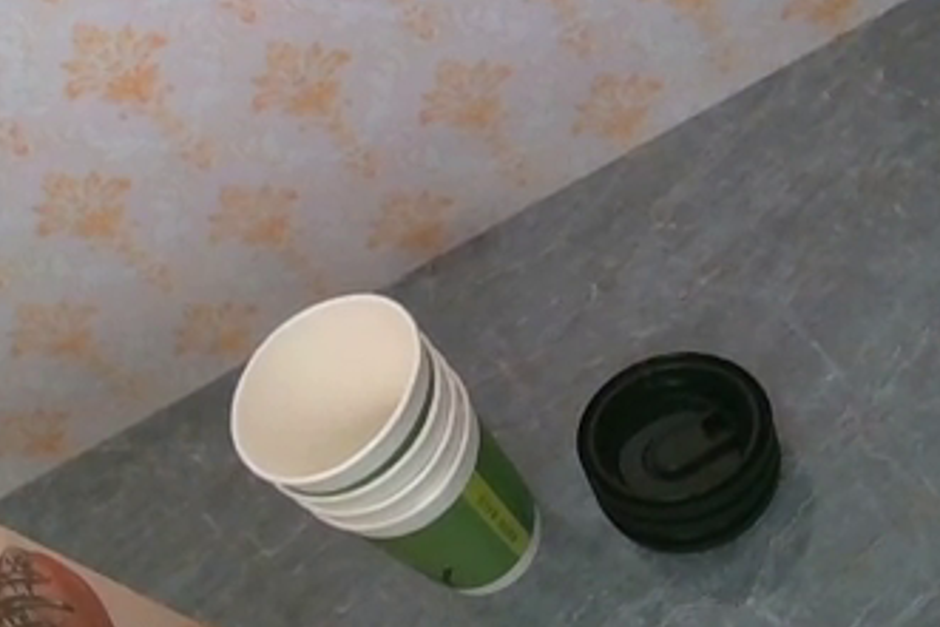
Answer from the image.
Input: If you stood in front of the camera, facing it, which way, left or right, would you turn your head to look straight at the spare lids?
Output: Left
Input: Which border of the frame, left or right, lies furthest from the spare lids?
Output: Left
